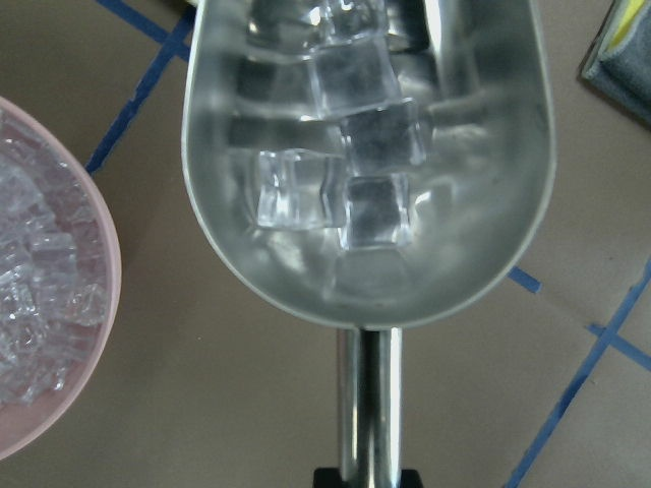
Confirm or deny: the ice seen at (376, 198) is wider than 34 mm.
nope
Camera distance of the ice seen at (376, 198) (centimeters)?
~14.2 cm
